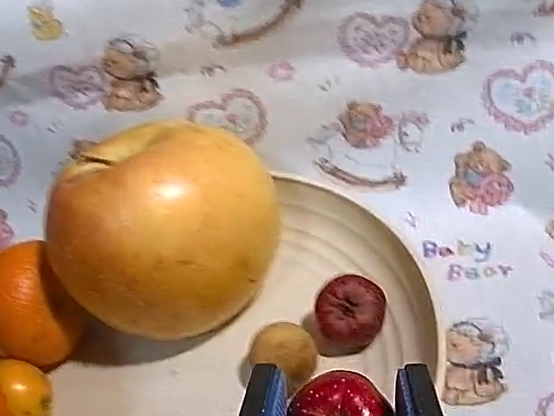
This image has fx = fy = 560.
foreground pick, the round yellow fruit seen at x=161, y=228 vs the small dark red fruit seen at x=352, y=302 = the round yellow fruit
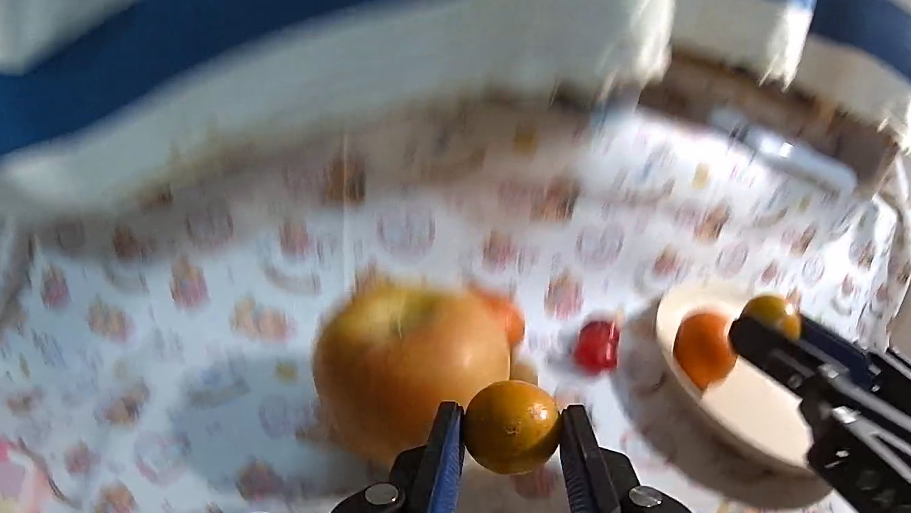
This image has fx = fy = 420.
foreground pick, the red cherry tomato vs the big yellow apple = the big yellow apple
